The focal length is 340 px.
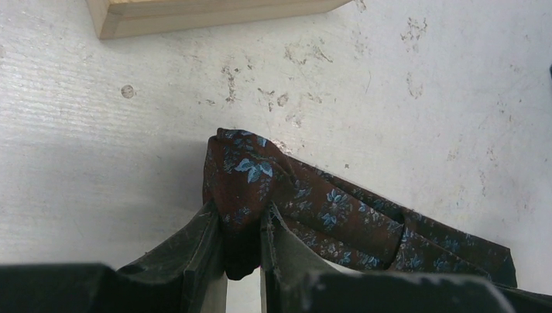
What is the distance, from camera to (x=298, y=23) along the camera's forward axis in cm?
23.5

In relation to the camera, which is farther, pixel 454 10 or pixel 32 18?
pixel 454 10

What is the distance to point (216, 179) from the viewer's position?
131mm

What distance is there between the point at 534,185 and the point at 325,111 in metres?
0.359

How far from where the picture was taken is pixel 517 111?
0.410 metres

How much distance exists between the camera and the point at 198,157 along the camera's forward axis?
7.86 inches

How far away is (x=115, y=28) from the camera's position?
0.502 ft

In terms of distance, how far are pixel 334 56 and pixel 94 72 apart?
164 mm

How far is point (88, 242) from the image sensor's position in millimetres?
168

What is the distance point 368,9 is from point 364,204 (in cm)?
15.3

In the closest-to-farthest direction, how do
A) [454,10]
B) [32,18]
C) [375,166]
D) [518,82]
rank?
[32,18] → [375,166] → [454,10] → [518,82]

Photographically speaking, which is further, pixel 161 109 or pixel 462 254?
pixel 462 254

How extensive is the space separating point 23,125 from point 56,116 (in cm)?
1.4

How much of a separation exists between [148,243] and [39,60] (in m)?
0.109

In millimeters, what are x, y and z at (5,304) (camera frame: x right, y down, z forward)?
(-26, 14, 29)

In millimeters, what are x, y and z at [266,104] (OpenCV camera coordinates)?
(-7, -34, 224)

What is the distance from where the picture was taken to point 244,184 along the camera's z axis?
0.405ft

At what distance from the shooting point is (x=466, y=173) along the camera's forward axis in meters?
0.358

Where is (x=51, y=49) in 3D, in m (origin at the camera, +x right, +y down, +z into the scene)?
(-0.109, -0.052, 0.157)

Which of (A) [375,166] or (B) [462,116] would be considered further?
(B) [462,116]

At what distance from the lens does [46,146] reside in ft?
0.513

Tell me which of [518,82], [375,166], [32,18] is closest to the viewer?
[32,18]

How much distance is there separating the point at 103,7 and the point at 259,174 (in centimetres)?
9.3
